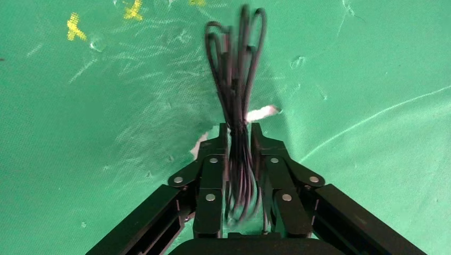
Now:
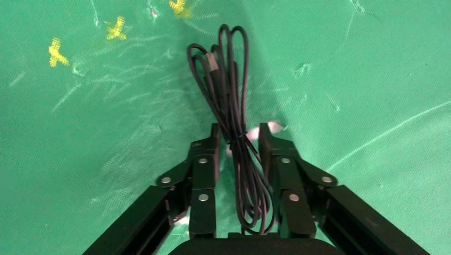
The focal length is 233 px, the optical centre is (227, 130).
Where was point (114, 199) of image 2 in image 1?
[124, 168]
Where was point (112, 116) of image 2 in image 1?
[126, 91]
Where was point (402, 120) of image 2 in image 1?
[376, 112]
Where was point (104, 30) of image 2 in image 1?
[122, 9]
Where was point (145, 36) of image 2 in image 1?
[161, 19]
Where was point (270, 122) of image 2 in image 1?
[267, 106]
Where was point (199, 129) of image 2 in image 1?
[206, 109]
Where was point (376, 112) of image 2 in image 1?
[356, 103]
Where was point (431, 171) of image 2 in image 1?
[395, 155]
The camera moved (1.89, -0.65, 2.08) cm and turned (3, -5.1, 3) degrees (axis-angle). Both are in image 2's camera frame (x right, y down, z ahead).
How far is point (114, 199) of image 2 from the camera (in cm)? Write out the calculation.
In image 1: (124, 168)
Lens distortion: small
With the camera's turn undone = (124, 168) rotated by (-3, 5.1, -3) degrees = (149, 184)
Disparity in x = 149 - 114 = 35 px
Pixels from centre = 149 - 227 = -78 px
Depth = (focal length * move right - pixels from centre * move ahead) / disparity = (233 * 1.89 - (-78) * 2.08) / 35 = (440.37 - (-162.24)) / 35 = 602.61 / 35 = 17.2 cm
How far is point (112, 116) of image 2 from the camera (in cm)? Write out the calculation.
In image 1: (126, 91)
Lens distortion: small
With the camera's turn undone = (126, 91) rotated by (-3, 5.1, -3) degrees = (149, 109)
Disparity in x = 149 - 112 = 37 px
Pixels from centre = 149 - 227 = -78 px
Depth = (focal length * move right - pixels from centre * move ahead) / disparity = (233 * 1.89 - (-78) * 2.08) / 37 = (440.37 - (-162.24)) / 37 = 602.61 / 37 = 16.3 cm
